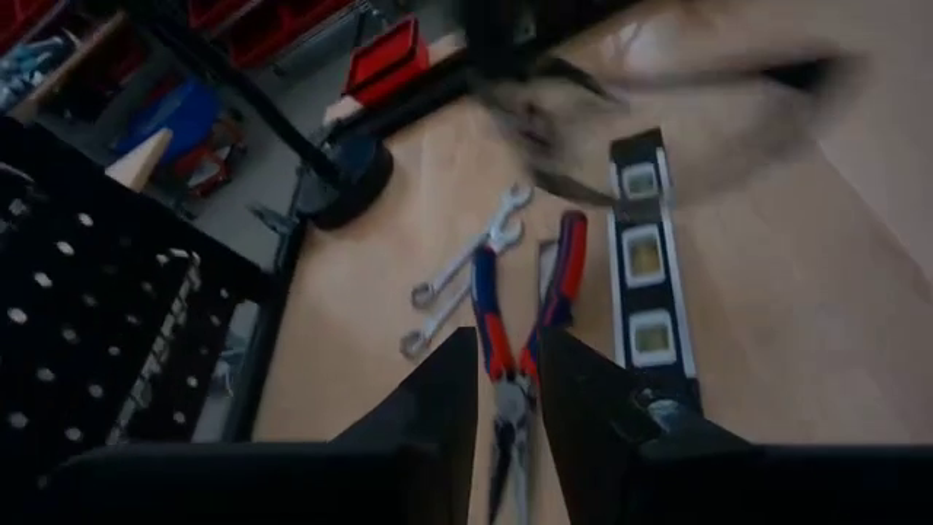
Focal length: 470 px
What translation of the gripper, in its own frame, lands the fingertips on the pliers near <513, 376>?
right 17 mm; down 112 mm; forward 161 mm
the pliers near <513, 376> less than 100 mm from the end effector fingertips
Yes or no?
no
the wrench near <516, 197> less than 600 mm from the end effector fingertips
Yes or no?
yes
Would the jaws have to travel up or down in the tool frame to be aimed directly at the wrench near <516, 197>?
down
